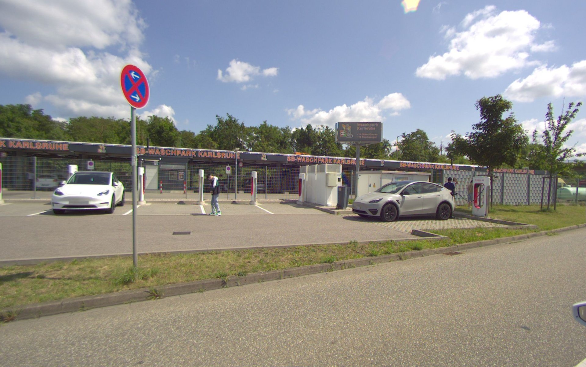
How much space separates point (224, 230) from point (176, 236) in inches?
61.3

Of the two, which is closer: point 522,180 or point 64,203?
point 64,203

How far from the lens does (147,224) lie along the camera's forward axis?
9.64m

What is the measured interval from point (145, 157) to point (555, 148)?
30.0 metres

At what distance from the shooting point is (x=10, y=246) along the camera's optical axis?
6.24 meters

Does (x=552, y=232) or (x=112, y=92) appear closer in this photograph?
(x=112, y=92)

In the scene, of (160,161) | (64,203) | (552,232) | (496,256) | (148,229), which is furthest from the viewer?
(160,161)

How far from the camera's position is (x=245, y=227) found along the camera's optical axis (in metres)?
9.55

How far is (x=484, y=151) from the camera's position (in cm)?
1501

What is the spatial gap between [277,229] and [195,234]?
7.79ft

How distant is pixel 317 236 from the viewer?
807 cm

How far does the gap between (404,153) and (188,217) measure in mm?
64351

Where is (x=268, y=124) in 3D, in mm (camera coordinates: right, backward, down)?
(-7033, -79903, -15618)

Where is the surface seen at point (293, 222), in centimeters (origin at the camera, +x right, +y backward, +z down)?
(-6, -1069, 125)

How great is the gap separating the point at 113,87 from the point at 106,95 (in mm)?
161

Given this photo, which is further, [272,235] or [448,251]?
[272,235]

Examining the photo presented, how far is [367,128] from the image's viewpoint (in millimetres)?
19418

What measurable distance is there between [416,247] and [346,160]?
91.3 ft

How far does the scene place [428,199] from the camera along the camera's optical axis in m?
12.7

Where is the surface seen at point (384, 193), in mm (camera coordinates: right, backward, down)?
(3543, -11990, 312)

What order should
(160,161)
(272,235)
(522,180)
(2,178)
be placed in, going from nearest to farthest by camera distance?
(272,235)
(2,178)
(522,180)
(160,161)

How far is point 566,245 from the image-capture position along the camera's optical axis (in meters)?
8.05

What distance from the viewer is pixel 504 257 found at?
656 centimetres
